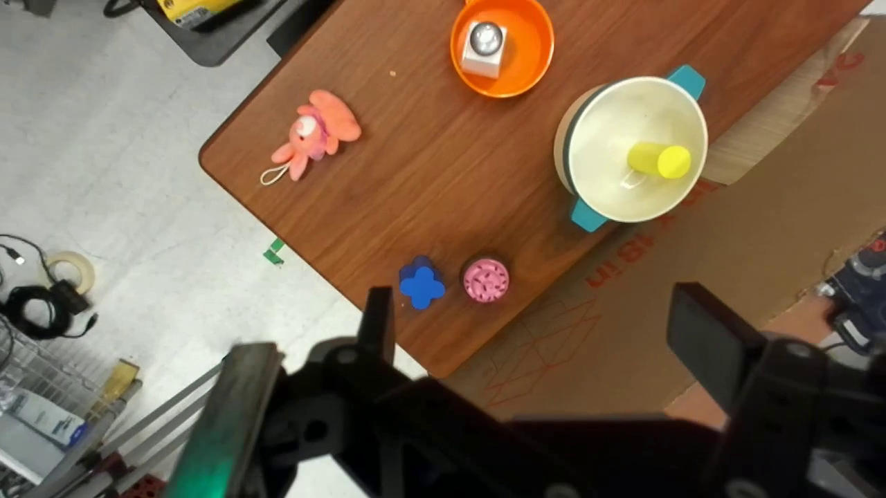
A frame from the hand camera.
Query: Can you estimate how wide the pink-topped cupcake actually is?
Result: Roughly 44 mm.
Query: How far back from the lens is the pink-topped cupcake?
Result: Roughly 477 mm.
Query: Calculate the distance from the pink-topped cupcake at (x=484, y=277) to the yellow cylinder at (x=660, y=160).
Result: Roughly 185 mm.
